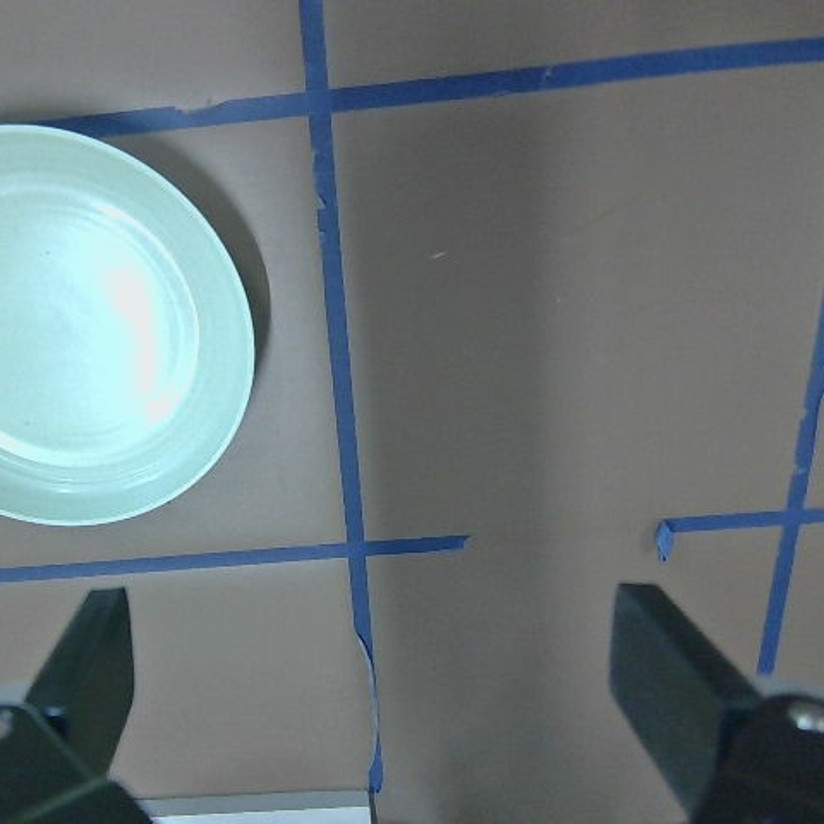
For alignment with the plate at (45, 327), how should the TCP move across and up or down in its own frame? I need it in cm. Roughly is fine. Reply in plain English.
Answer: Move the gripper 15 centimetres left and 3 centimetres up.
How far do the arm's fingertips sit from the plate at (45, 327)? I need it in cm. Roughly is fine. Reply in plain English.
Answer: My estimate: 28 centimetres.
